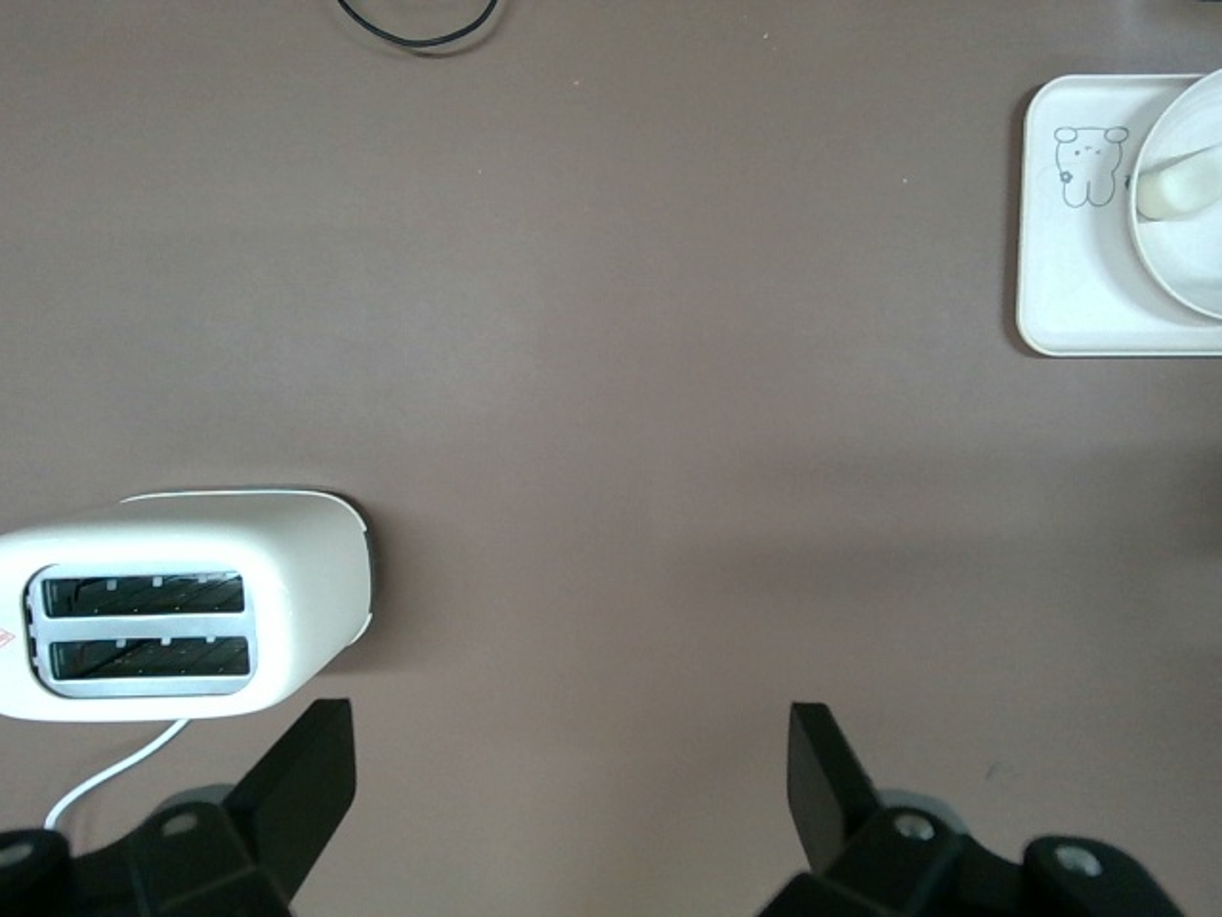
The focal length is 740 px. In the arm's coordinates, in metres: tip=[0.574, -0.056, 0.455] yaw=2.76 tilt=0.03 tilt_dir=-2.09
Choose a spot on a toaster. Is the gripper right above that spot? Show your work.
Toaster: pixel (193, 602)
Spot straight below the gripper: (603, 510)
Offset right in the image ≈ -0.282 m
Offset up in the image ≈ -0.043 m
Image right, in the arm's axes = (cos(yaw), sin(yaw)) = (cos(2.76), sin(2.76)) = (-0.928, 0.372)
Image up, in the arm's axes = (-sin(yaw), cos(yaw)) = (-0.372, -0.928)
Move = offset right × image right + offset up × image up = -0.282 × (-0.928, 0.372) + (-0.043) × (-0.372, -0.928) = (0.278, -0.065) m
New position = tip + move = (0.574, -0.056) + (0.278, -0.065) = (0.852, -0.121) m
Length of the move = √(0.278² + (-0.065)²) = 0.285 m
Lined up (within 0.02 m)? 0.285 ≥ 0.02, so no
